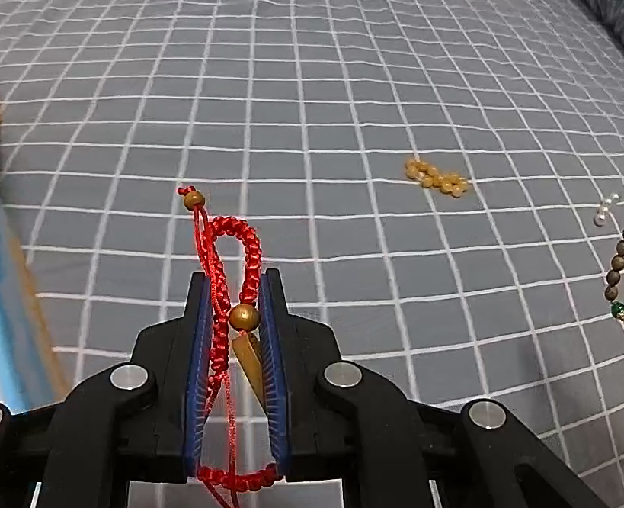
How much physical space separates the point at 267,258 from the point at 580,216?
0.954 ft

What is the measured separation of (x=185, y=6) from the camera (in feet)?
1.737

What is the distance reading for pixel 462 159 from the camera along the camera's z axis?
0.408 m

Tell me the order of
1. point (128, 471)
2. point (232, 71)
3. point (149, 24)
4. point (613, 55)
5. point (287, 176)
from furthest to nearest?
1. point (613, 55)
2. point (149, 24)
3. point (232, 71)
4. point (287, 176)
5. point (128, 471)

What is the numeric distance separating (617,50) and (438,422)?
871 mm

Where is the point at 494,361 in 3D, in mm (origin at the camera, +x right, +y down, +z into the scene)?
(124, 75, 295)

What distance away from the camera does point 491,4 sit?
26.03 inches

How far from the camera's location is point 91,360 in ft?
0.835

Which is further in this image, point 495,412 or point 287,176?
point 287,176

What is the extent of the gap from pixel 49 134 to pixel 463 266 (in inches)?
14.23

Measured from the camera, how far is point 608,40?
2.224 ft

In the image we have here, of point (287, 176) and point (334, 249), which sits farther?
point (287, 176)

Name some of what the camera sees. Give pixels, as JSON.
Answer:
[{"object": "red braided cord bracelet", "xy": [219, 348]}]

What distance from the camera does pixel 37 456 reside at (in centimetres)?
6.4

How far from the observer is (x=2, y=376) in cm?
13.3

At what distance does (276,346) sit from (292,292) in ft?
0.684

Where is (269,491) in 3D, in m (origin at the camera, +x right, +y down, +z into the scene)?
(-0.018, 0.130, 0.232)

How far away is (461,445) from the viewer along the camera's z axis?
7.4cm
